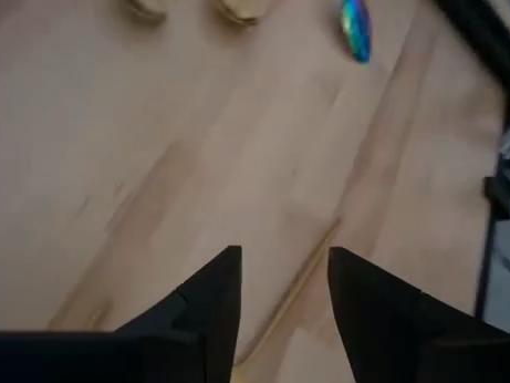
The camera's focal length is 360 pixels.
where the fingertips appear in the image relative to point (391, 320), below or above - Above.
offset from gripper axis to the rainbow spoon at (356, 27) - Right by 8.2 cm / up by 9.6 cm.
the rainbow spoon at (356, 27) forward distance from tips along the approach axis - 27.0 cm.
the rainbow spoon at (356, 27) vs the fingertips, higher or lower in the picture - Higher.
